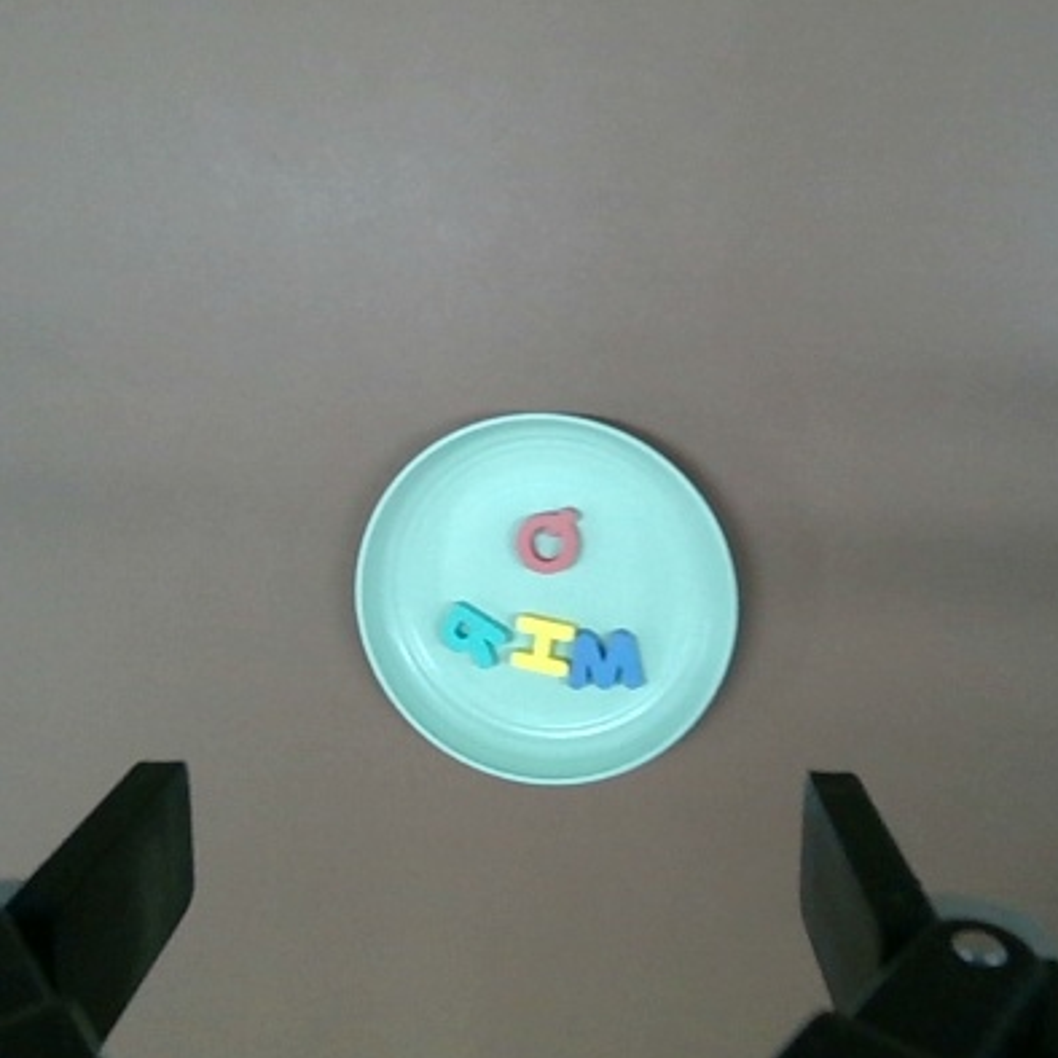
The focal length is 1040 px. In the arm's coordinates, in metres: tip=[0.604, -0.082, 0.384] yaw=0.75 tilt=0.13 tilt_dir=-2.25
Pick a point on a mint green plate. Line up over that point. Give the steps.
Mint green plate: at (653, 573)
Going straight down, the gripper lands at: (638, 472)
Error right in the image ≈ 0.008 m
Error up in the image ≈ -0.055 m
Image right, in the arm's axes = (cos(yaw), sin(yaw)) = (cos(0.75), sin(0.75)) = (0.732, 0.682)
Image up, in the arm's axes = (-sin(yaw), cos(yaw)) = (-0.682, 0.732)
Move = error right * image right + error up * image up = 0.008 * (0.732, 0.682) + (-0.055) * (-0.682, 0.732) = (0.043, -0.035) m
Target = tip + move = (0.604, -0.082) + (0.043, -0.035) = (0.647, -0.117) m
Distance to move = sqrt(0.043^2 + (-0.035)^2) = 0.055 m
Lined up already (within 0.02 m)? 0.055 >= 0.02, so no
